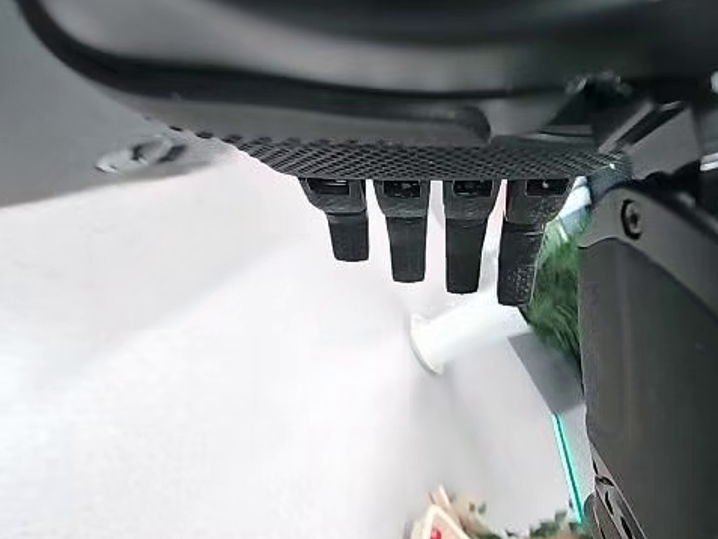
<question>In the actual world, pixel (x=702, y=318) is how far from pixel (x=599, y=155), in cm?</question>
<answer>2.8 cm</answer>
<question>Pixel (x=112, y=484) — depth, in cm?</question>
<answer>63.0 cm</answer>
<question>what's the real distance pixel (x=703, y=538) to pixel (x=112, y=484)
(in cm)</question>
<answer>72.1 cm</answer>
